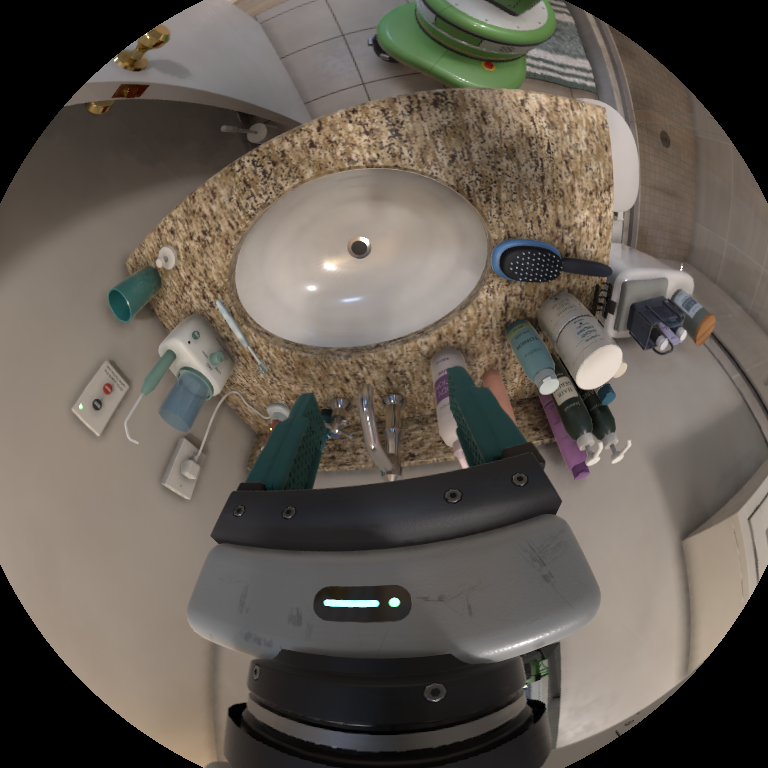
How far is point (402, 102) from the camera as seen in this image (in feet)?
0.538

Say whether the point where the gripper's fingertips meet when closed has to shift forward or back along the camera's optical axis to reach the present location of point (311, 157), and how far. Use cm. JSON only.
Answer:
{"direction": "forward", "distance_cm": 6.4}

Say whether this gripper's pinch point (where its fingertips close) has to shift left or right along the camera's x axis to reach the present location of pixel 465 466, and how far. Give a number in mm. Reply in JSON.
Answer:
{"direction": "right", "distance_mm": 99}

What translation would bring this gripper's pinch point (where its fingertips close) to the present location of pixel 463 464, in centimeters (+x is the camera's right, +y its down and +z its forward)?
(9.5, 8.6, 13.0)

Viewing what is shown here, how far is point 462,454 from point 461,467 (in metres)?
0.033

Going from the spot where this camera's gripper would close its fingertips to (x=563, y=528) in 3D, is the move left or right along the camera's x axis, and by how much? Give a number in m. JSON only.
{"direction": "right", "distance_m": 0.039}

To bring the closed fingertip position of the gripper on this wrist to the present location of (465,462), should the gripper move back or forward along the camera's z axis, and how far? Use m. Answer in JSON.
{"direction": "forward", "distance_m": 0.129}

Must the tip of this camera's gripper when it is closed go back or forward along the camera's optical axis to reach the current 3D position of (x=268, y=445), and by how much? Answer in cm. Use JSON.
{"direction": "back", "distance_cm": 4.6}

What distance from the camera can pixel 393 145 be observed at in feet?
0.684

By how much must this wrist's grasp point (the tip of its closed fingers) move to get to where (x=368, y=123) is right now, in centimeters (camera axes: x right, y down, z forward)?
(-1.7, -31.4, 3.4)

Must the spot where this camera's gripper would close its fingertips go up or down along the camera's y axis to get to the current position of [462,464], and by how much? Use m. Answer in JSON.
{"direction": "down", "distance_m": 0.086}

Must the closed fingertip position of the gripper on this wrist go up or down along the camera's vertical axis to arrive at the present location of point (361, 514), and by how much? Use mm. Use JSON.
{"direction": "down", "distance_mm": 22}

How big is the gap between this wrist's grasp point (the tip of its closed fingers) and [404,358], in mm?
307

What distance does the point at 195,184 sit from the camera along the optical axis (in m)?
0.431

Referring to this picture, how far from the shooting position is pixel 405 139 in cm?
20.2

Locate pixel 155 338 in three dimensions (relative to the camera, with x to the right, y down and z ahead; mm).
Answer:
(-479, -95, 378)

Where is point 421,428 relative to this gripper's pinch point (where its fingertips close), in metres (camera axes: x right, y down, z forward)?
(0.082, 0.087, 0.392)

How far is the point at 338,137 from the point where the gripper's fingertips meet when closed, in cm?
31.1
